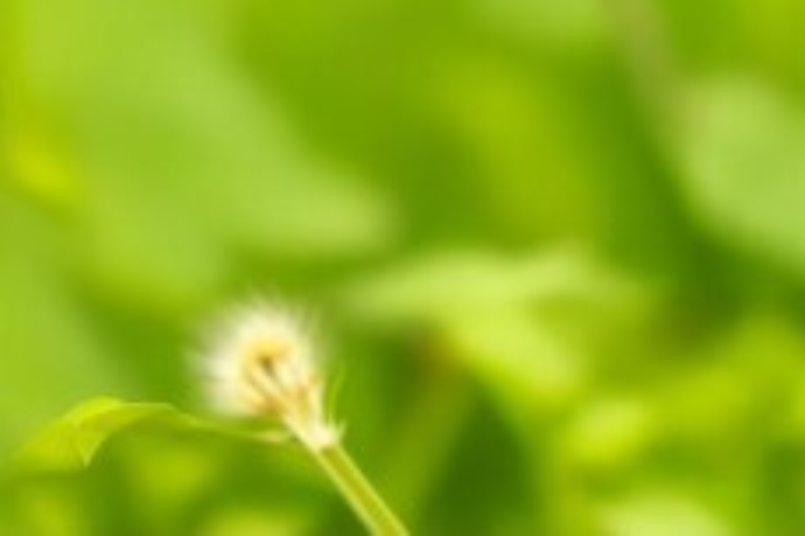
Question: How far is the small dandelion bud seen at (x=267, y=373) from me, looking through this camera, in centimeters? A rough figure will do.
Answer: 35 centimeters

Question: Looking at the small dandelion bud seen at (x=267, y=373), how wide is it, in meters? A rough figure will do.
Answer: 0.01 meters

